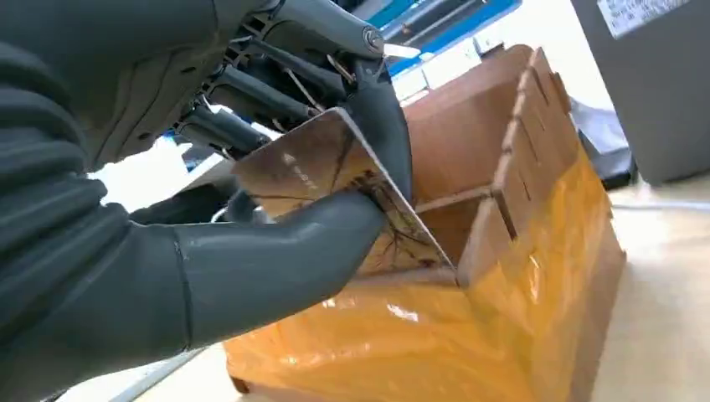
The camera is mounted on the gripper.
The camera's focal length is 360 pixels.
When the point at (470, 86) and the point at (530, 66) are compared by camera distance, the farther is the point at (470, 86).
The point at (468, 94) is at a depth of 22 centimetres.
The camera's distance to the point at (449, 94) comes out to 23 centimetres.
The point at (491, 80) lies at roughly 21 centimetres from the camera.
